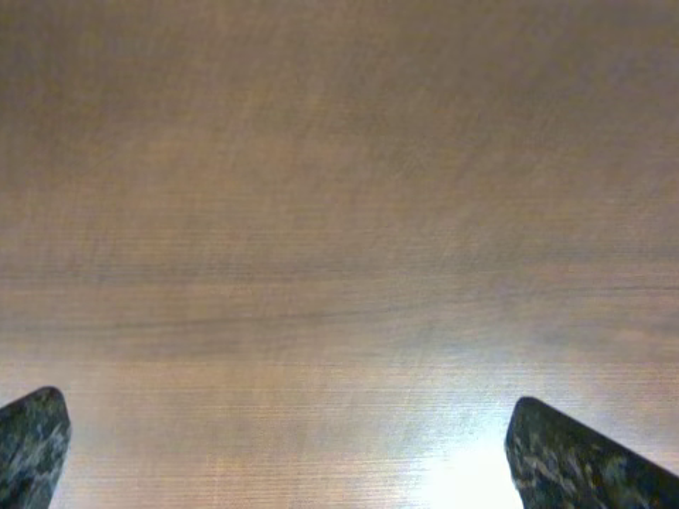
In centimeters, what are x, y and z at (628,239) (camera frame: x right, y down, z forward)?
(14.7, -0.8, 24.7)

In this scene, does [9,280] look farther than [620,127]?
No

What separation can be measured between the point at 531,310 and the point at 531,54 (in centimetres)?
12.6

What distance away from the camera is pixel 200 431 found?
208mm

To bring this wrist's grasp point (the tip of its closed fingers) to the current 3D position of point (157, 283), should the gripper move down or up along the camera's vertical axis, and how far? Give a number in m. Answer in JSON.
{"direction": "up", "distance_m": 0.021}

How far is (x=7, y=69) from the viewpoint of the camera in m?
0.185

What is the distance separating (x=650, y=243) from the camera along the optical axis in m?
0.249

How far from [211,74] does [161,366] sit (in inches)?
5.31

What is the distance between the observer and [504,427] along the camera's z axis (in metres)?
0.238

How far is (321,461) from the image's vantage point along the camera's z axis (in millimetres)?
220

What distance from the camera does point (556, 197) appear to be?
238 mm

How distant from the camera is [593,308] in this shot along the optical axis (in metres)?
0.244

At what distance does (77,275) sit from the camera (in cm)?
19.4

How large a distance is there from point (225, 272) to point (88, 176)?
74 mm

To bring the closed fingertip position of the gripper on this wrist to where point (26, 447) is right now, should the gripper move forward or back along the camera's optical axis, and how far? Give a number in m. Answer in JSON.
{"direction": "back", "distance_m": 0.021}

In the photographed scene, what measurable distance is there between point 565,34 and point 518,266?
0.382 feet

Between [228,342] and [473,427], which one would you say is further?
[473,427]

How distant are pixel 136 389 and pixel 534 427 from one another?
0.566 ft

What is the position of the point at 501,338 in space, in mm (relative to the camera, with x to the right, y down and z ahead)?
(79, 42, 235)

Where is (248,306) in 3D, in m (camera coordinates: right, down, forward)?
(-0.043, 0.024, 0.210)

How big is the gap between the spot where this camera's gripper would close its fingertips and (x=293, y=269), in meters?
0.122

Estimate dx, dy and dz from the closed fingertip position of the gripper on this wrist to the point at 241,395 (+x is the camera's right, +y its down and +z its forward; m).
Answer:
(-0.037, 0.032, 0.116)

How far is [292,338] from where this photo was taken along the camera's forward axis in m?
0.215

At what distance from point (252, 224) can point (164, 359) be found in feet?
0.243

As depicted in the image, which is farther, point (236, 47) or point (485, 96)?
point (485, 96)
